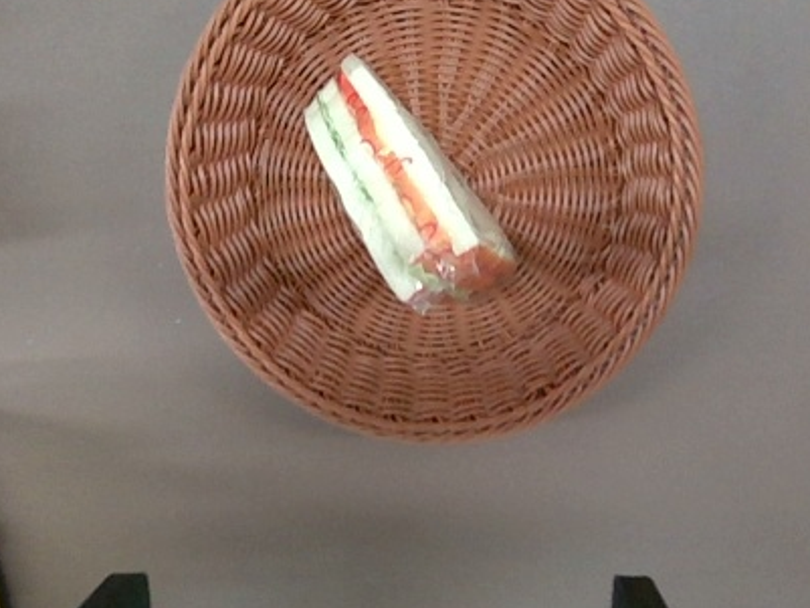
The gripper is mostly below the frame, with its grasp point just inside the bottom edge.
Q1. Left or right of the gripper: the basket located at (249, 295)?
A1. left

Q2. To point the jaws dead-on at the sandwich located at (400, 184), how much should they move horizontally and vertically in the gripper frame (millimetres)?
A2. 8 left, 88 up

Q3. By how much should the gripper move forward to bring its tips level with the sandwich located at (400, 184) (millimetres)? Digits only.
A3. 233

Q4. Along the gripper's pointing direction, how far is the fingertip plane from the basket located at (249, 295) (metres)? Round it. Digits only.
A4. 0.31

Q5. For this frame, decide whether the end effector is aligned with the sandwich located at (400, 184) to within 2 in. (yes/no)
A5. No

